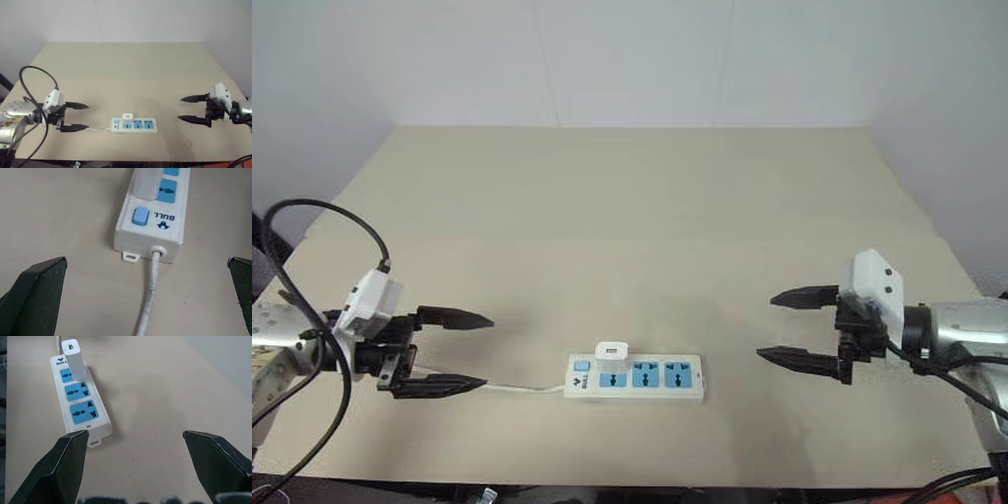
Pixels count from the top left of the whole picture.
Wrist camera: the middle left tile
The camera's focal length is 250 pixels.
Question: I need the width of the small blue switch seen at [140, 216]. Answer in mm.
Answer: 13mm wide.

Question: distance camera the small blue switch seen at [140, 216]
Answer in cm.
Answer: Approximately 20.8cm.

